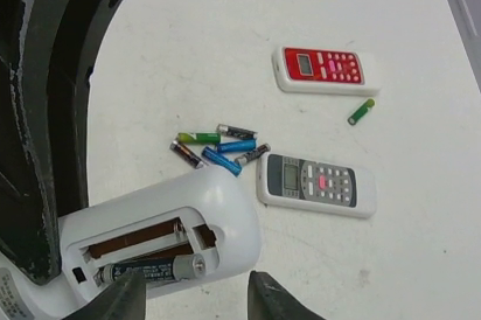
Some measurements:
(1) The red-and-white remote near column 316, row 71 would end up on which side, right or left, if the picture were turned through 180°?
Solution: left
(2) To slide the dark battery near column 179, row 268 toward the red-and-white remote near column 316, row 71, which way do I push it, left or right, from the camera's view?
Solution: right
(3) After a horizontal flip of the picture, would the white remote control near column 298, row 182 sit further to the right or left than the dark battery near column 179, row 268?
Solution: left
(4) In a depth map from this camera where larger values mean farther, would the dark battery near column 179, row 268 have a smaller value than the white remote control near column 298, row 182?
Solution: yes
